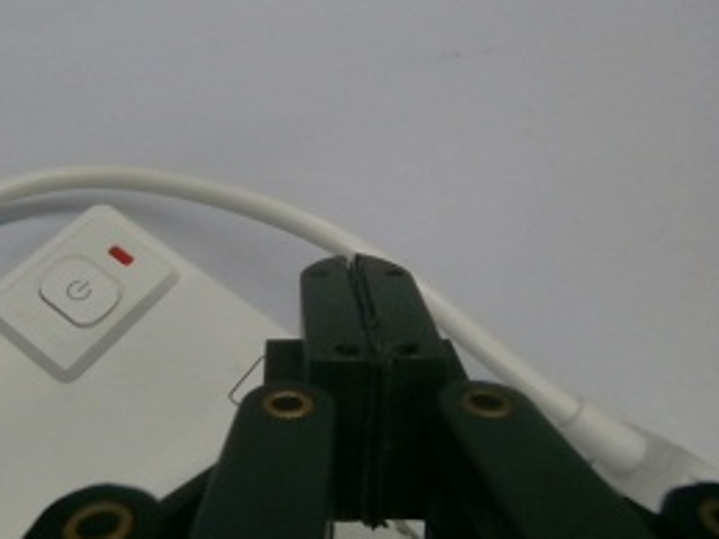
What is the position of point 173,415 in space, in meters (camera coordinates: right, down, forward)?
(-0.041, 0.032, 0.129)

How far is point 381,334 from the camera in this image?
0.084 metres

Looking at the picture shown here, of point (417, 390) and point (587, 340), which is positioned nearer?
point (417, 390)

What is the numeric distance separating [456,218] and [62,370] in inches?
5.41

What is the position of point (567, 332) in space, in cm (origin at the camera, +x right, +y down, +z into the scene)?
(6.4, 2.0, 19.7)

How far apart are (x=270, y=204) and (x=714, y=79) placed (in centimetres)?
24.2

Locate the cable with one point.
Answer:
[117, 181]

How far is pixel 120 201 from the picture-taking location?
0.185 m

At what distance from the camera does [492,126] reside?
245 millimetres

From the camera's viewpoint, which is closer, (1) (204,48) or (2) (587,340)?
(2) (587,340)

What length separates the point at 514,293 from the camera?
0.201 metres

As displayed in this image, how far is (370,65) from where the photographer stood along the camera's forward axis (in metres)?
0.250

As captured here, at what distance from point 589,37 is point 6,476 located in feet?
0.973

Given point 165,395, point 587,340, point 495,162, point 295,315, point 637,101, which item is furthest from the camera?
point 637,101

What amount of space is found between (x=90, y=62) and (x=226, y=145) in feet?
0.211

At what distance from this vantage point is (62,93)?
0.672 feet

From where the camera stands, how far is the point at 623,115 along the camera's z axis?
0.268 m

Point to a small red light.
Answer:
[120, 256]

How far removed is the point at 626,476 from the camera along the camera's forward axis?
148 millimetres
